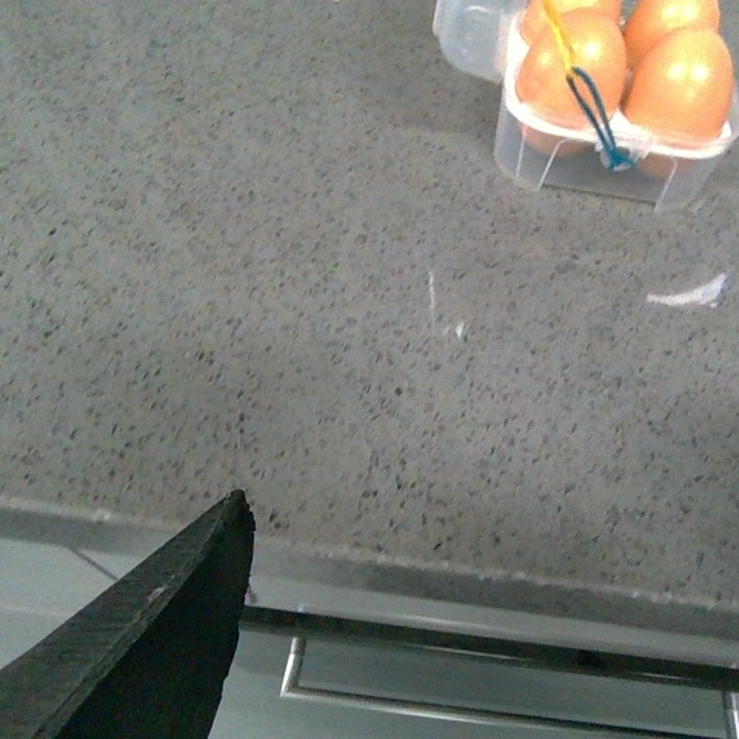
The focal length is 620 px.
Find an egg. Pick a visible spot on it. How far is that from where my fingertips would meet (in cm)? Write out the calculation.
Where the fingertips would meet: at (499, 508), depth: about 10.2 cm
Egg: at (681, 96), depth: about 23.6 cm
Forward = object depth - fingertip depth = 23.6 - 10.2 = 13.4 cm
Right of the fingertips: about 8.3 cm
Down from the fingertips: about -13.1 cm
Distance = sqrt(forward^2 + right^2 + down^2) = sqrt(13.4^2 + 8.3^2 + (-13.1)^2) = 20.5 cm
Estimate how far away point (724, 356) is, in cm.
22.9
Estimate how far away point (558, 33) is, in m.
0.23
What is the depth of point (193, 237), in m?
0.23
